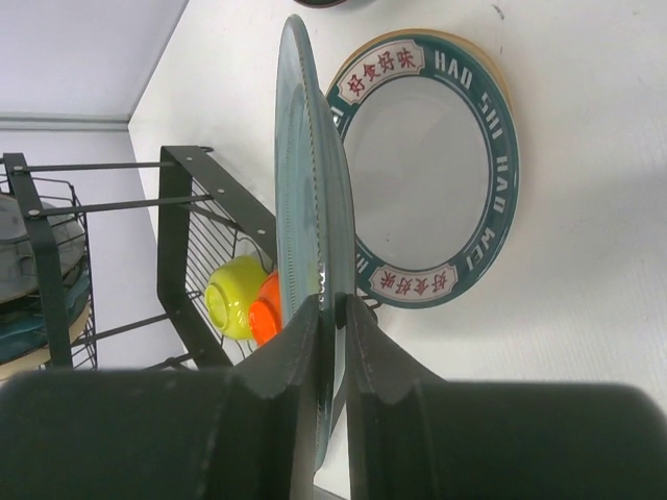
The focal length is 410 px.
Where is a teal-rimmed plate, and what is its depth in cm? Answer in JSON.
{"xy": [422, 117], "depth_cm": 29.8}
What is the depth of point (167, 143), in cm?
73.2
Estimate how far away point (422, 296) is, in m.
0.31
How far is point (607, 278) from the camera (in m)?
0.24
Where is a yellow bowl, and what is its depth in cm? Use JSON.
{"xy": [235, 283], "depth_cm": 48.2}
